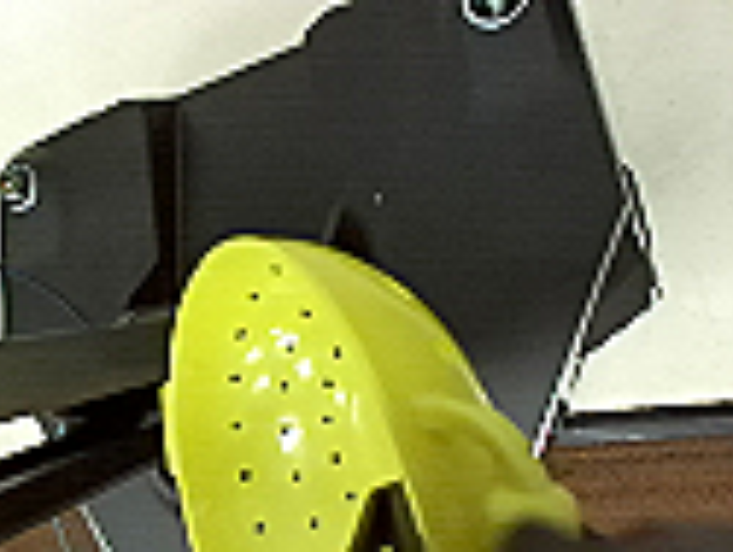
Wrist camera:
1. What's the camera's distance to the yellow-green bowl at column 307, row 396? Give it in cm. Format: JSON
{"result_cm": 20.0}
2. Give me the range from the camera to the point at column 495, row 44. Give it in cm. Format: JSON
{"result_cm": 42.4}
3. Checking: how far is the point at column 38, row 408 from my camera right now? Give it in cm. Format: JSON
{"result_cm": 21.1}
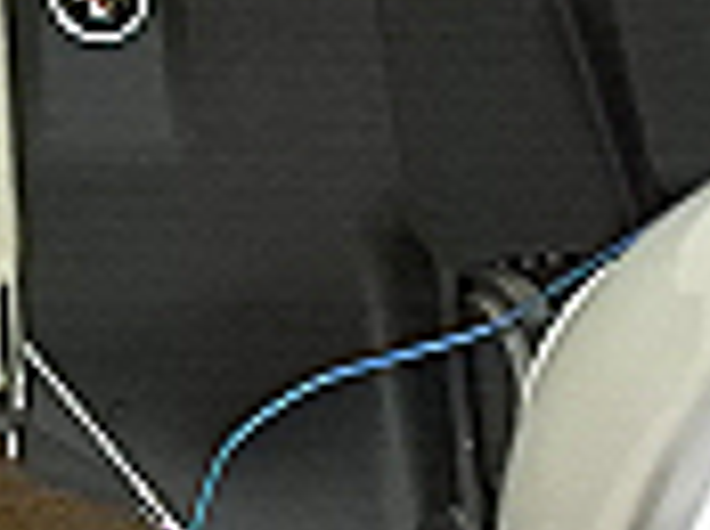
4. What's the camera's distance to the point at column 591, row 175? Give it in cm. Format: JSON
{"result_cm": 54.5}
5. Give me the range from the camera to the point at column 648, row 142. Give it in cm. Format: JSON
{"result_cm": 53.2}
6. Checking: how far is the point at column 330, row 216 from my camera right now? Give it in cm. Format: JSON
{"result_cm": 44.0}
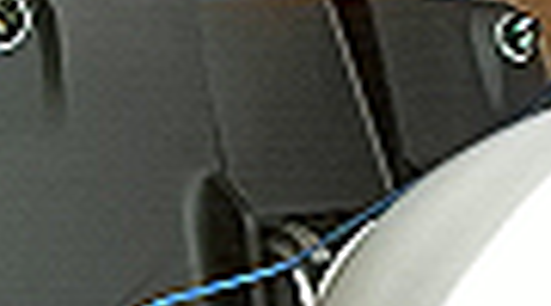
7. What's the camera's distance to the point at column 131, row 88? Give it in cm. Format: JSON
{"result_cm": 44.9}
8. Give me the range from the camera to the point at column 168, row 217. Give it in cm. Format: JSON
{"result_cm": 42.4}
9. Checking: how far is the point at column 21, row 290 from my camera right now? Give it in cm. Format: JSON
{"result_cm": 36.3}
